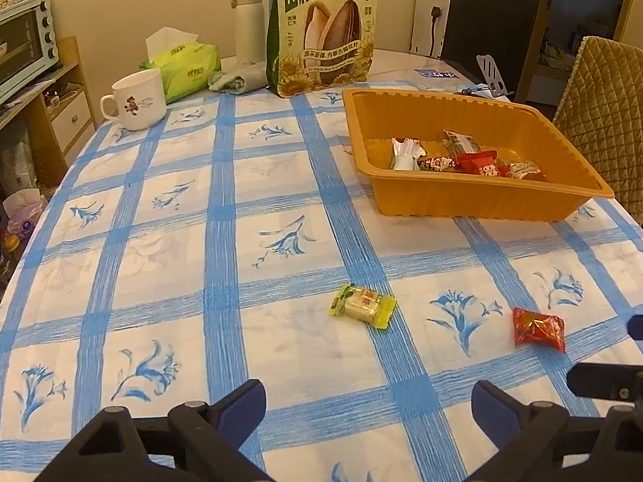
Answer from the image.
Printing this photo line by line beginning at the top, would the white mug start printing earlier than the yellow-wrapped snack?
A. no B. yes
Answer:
B.
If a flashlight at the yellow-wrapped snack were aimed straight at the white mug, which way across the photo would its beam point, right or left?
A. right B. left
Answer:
B.
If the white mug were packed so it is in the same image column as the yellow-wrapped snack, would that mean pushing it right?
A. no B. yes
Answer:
B.
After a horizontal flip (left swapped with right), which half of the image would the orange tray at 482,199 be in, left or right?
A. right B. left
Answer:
B.
